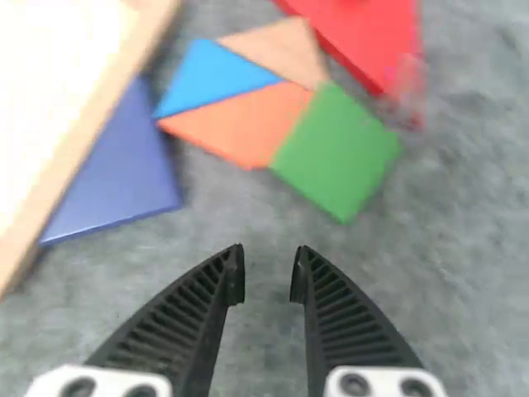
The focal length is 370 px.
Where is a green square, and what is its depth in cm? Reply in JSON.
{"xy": [339, 152], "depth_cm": 12.7}
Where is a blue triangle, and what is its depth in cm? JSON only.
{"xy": [212, 74], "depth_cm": 13.2}
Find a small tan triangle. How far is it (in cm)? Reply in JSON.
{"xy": [283, 45], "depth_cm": 13.8}
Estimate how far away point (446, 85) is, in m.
0.150
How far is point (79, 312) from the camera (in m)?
0.129
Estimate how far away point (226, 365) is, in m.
0.132
